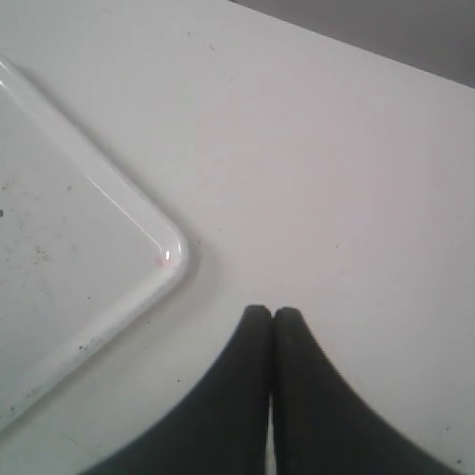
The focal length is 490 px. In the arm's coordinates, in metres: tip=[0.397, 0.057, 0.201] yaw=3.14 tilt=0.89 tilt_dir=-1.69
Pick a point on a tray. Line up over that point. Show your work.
Tray: pixel (66, 252)
Where the gripper would land: (215, 438)
Error right in the image ≈ -0.105 m
Error up in the image ≈ 0.109 m
Image right, in the arm's axes = (cos(yaw), sin(yaw)) = (cos(3.14), sin(3.14)) = (-1.000, 0.002)
Image up, in the arm's axes = (-sin(yaw), cos(yaw)) = (-0.002, -1.000)
Move = error right * image right + error up * image up = -0.105 * (-1.000, 0.002) + 0.109 * (-0.002, -1.000) = (0.105, -0.109) m
Target = tip + move = (0.397, 0.057) + (0.105, -0.109) = (0.502, -0.052) m
Length of the move = sqrt(0.105^2 + (-0.109)^2) = 0.151 m
Lined up before moving (within 0.02 m)? 0.151 >= 0.02, so no
